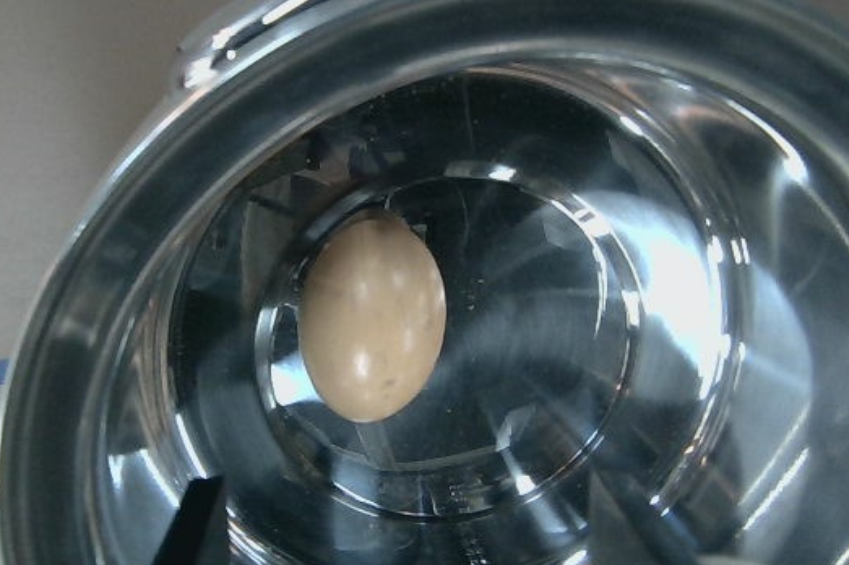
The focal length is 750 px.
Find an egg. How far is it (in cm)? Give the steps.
Location: (372, 307)
Edge pixels: (372, 216), (372, 419)
Size in the image = 419 − 216 = 203 px
True size ≈ 4.2 cm
Depth = focal length × true size ÷ size in the image = 750 × 4.2 ÷ 203 = 15.5 cm
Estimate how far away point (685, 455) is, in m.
0.27
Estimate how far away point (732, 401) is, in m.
0.26
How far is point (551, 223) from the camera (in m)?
0.26
